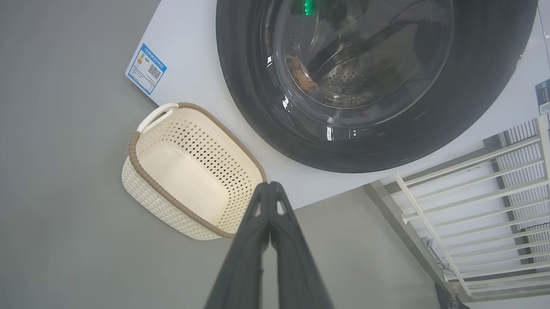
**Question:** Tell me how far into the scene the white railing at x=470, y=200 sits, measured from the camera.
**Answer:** Close to 1359 mm.

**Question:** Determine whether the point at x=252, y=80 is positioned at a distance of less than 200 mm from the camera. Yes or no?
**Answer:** No.

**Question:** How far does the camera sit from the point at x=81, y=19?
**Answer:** Depth: 480 mm.

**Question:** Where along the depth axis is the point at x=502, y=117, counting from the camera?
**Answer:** I'd say 358 mm.

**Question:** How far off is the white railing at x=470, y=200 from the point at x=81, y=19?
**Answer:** I get 2093 mm.

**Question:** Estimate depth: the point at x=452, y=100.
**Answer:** The point at x=452, y=100 sits about 337 mm away.

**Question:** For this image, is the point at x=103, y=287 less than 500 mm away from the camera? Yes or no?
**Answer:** Yes.

